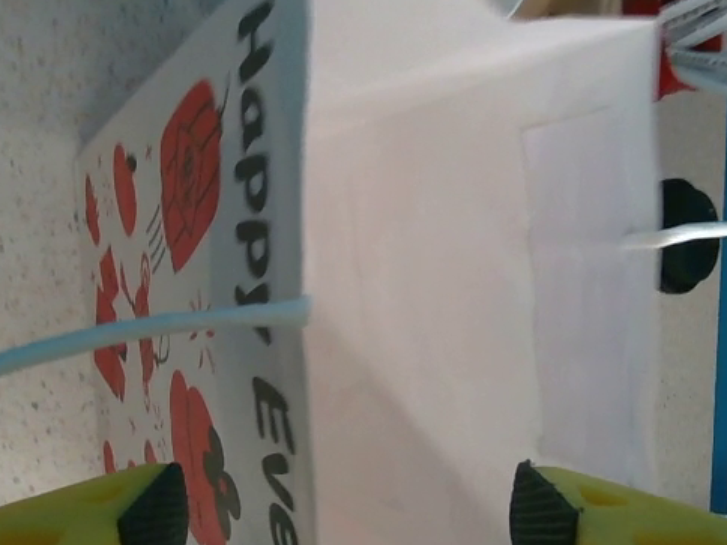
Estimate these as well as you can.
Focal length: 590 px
Could you estimate how much farther the surface at (x=675, y=263) is from the camera than the surface at (x=23, y=155)? About 13 centimeters.
Could you estimate how much farther the surface at (x=21, y=460) is from the camera than the surface at (x=229, y=60)? About 17 centimeters.
Could you estimate how much farther the surface at (x=108, y=95) is from the camera than the surface at (x=104, y=239)? About 5 centimeters.
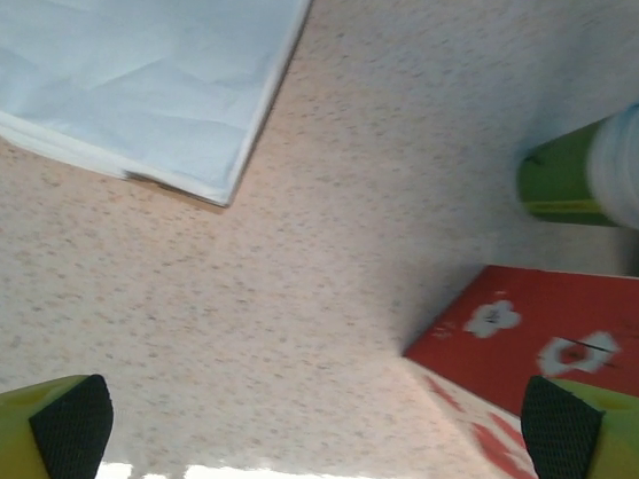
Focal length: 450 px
Could you estimate how much farther the surface at (x=566, y=258) is from the camera than the surface at (x=595, y=166)? About 12 centimeters.
Could you estimate how much farther the surface at (x=216, y=80) is from the camera than the surface at (x=615, y=438)? About 20 centimeters.
Could you estimate how much farther the surface at (x=548, y=107) is from the camera than the surface at (x=629, y=221)? About 11 centimeters.
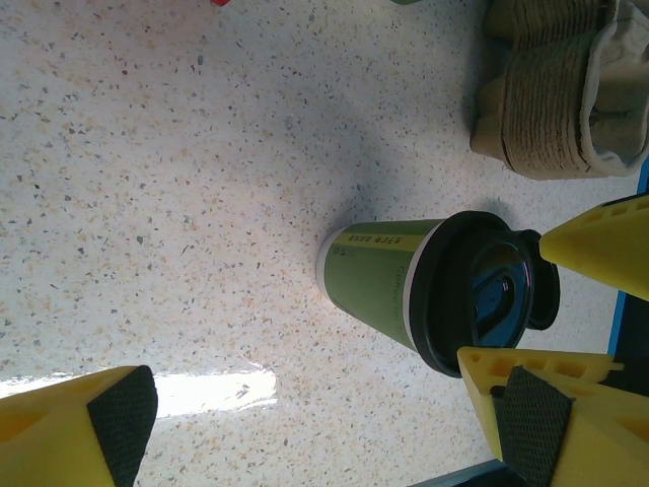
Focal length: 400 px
Could you estimate how much farther the surface at (x=426, y=442) is from the camera than the surface at (x=217, y=21)? About 15 centimeters.
Could you estimate how much farther the surface at (x=290, y=128) is from the camera than the surface at (x=42, y=287)? About 7 centimeters.
